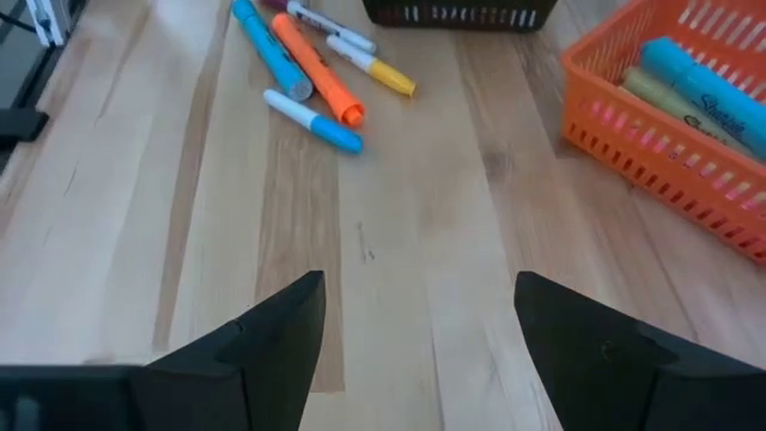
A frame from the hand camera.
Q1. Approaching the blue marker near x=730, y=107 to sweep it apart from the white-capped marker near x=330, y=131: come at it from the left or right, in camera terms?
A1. Left.

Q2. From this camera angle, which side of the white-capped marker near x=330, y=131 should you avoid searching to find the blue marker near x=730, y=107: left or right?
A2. Left.

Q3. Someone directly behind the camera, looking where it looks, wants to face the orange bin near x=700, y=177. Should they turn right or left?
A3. Right.

